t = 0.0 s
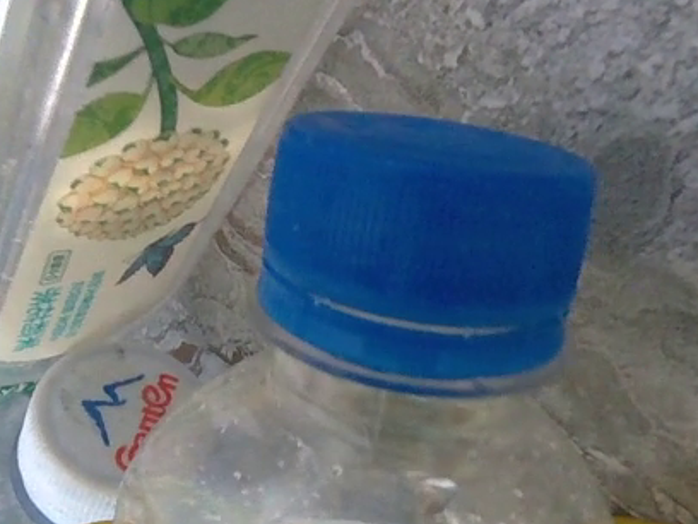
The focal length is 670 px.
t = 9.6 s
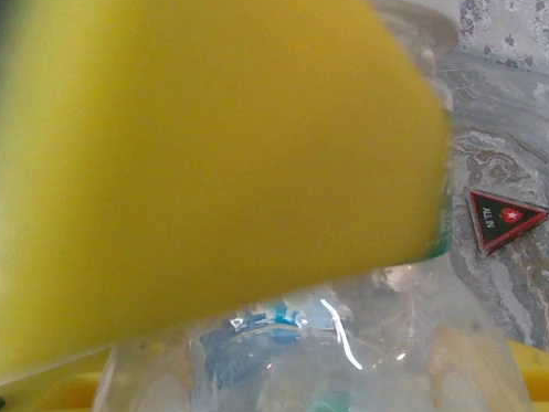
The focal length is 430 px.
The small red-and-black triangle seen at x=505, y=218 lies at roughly 0.324 m from the camera.
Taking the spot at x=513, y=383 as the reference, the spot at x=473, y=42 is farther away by 0.438 m.
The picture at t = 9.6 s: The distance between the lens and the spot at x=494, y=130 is 0.400 m.
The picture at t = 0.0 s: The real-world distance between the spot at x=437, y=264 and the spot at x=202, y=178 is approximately 0.045 m.
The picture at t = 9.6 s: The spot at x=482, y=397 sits 0.062 m from the camera.
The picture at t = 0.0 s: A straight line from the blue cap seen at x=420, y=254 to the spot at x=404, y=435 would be 0.020 m long.
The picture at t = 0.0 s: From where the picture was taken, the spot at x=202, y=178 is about 0.094 m away.
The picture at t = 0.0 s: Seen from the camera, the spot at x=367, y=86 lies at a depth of 0.099 m.
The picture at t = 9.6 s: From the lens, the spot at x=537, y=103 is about 0.408 m away.
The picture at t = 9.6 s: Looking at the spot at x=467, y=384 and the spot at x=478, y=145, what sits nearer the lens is the spot at x=467, y=384.
